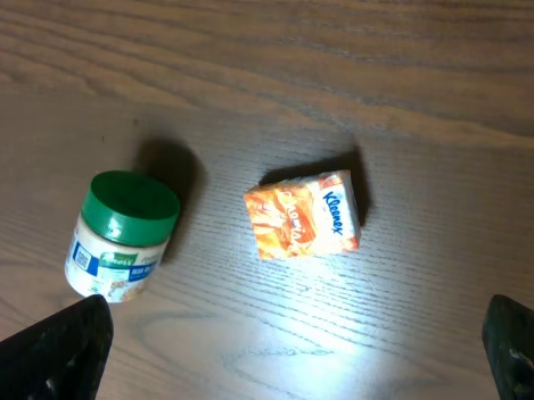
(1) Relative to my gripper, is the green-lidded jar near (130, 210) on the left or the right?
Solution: Left
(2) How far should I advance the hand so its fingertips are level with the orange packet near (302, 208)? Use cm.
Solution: 14.7 centimeters
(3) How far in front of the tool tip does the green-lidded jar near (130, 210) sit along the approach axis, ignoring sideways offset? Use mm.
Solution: 156 millimeters
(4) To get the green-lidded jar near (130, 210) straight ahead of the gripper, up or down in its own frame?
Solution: Down
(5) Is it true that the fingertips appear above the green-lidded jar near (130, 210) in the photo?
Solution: No
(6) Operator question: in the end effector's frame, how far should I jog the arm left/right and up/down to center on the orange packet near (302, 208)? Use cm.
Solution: Right by 0.6 centimeters; down by 3.9 centimeters
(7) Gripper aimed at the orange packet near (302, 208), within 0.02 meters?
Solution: No
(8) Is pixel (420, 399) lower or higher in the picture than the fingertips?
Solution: Lower
